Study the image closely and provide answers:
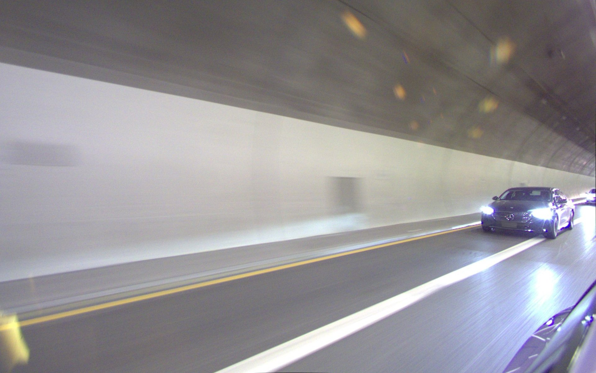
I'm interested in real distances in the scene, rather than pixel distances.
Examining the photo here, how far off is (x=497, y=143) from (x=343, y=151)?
496 inches

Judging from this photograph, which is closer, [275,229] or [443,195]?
[275,229]

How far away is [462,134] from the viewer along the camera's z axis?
14027 mm

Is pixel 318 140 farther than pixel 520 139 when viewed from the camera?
No

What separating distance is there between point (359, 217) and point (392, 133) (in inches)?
126

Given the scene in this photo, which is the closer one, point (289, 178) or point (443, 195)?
point (289, 178)

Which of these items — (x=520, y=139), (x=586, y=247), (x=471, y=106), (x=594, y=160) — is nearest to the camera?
(x=586, y=247)

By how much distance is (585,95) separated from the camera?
18.5 metres

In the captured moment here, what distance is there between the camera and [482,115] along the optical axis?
1413 centimetres

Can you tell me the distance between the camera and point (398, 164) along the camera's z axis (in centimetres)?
1137

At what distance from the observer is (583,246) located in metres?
7.60

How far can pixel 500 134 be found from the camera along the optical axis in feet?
54.9

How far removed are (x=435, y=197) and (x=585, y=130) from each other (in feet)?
74.1

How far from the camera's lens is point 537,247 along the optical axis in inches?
291

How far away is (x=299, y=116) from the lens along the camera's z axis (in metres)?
7.95

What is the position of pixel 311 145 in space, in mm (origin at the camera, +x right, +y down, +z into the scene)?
(492, -994, 8473)

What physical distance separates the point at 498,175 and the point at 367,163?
13041 mm

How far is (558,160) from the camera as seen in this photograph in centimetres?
2829

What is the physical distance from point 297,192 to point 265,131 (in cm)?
178

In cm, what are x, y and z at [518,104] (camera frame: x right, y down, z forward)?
(1121, -378, 1541)

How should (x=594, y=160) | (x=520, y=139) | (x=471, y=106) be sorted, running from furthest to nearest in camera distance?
(x=594, y=160), (x=520, y=139), (x=471, y=106)

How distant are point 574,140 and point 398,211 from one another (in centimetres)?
2596

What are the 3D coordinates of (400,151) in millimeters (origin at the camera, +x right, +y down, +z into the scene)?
(3909, -1120, 11328)
